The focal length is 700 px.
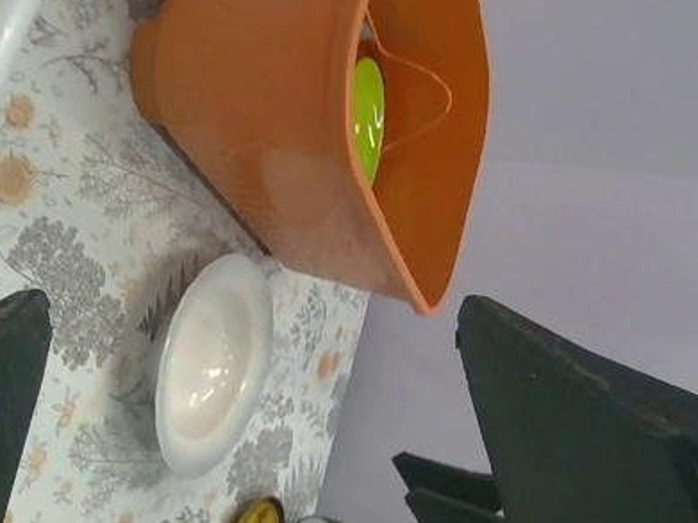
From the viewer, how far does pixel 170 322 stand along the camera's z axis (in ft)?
1.606

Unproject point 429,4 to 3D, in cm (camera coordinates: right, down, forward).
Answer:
(7.4, -23.9, 65.2)

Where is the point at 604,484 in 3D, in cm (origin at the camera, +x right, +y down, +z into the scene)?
(3.2, 2.8, 9.4)

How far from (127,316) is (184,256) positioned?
0.078 meters

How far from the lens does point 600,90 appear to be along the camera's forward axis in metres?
0.850

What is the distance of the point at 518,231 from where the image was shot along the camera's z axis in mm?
1052

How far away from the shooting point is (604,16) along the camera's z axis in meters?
0.720

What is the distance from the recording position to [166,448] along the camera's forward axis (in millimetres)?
513

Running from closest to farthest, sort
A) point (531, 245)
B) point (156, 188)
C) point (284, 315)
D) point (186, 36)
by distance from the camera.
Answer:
point (186, 36) → point (156, 188) → point (284, 315) → point (531, 245)

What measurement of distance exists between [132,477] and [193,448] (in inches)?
2.04

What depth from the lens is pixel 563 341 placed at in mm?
119

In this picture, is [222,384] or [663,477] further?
[222,384]

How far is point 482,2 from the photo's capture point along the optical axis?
0.738 meters

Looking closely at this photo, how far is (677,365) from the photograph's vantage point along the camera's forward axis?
0.947 metres

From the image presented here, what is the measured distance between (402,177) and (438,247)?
0.096 metres

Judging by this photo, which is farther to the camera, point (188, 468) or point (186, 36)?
point (188, 468)

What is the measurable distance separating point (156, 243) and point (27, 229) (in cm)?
13.1

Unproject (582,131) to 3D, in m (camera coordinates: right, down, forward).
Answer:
(0.305, -0.172, 0.956)

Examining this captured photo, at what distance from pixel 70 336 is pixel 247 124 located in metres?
0.181

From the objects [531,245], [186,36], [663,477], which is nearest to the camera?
[663,477]

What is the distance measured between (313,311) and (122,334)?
35.9 centimetres

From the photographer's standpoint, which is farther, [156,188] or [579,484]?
[156,188]

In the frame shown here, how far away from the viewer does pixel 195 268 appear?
0.577 meters
